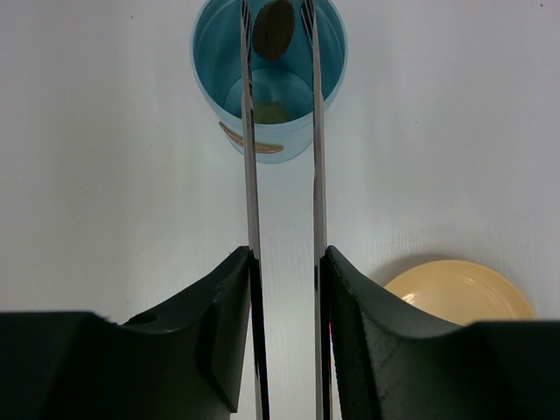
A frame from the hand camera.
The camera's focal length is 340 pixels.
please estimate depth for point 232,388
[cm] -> 10.2
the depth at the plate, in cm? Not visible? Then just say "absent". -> 37.1
